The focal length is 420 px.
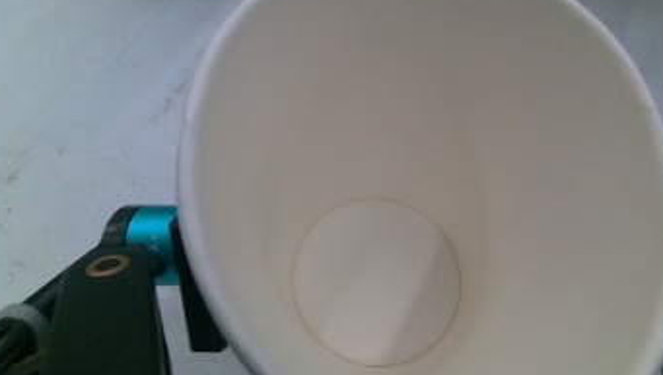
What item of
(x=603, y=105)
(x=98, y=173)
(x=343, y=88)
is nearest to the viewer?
(x=603, y=105)

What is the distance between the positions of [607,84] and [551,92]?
11 mm

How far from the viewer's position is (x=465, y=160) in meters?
0.109

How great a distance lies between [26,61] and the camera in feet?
0.683

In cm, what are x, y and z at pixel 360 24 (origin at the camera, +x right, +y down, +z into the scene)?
(0.6, -3.5, 8.9)

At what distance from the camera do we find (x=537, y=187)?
0.090 meters

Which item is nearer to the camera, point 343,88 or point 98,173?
point 343,88

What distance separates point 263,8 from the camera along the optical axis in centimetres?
7.7

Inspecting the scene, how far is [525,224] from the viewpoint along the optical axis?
0.093 m

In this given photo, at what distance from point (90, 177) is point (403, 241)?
12.8cm

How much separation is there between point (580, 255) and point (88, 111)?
197 mm

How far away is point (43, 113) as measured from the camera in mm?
192

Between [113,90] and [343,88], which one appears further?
[113,90]

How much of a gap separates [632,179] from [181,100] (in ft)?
0.574

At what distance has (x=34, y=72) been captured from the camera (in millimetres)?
204

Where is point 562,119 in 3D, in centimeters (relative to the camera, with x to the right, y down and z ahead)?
(4.8, -1.4, 8.3)

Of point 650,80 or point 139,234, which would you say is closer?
point 139,234

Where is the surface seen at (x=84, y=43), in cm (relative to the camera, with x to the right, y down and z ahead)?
(-12.1, -7.1, 21.2)

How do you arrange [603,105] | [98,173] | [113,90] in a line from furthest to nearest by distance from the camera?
1. [113,90]
2. [98,173]
3. [603,105]

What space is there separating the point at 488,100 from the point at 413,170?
0.117 ft

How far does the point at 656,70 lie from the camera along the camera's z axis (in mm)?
192

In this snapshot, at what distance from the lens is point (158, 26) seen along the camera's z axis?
8.53 inches

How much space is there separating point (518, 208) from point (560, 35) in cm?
3.8
